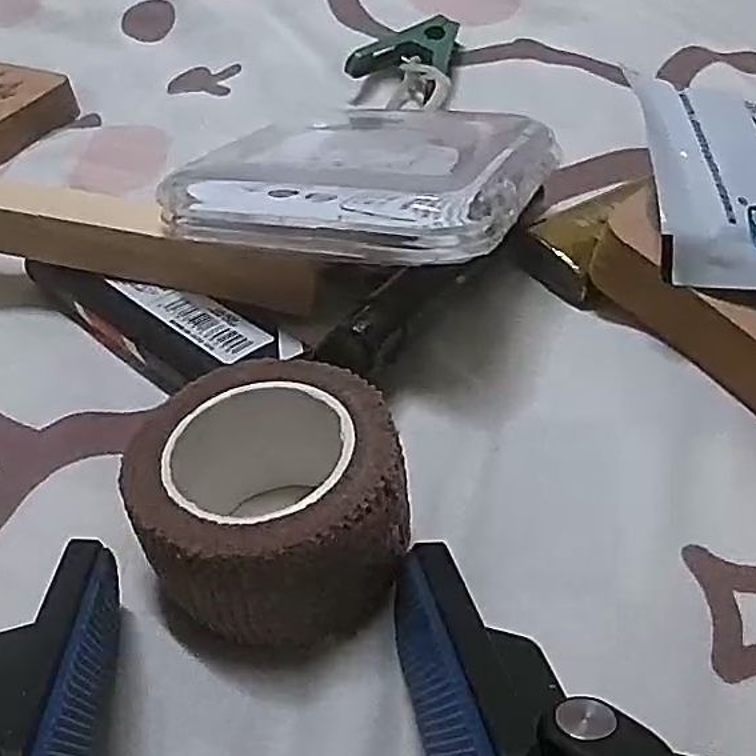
Camera's view: is rightward or leftward the way to push the green clip at (434, 42) so it ends up touching the brown tape roll at (263, 487)?
a: rightward
b: leftward
b
If you cut the photo vertically between the green clip at (434, 42) and the brown tape roll at (263, 487), would the brown tape roll at (263, 487) be on the right-hand piece?
a: yes
b: no
b
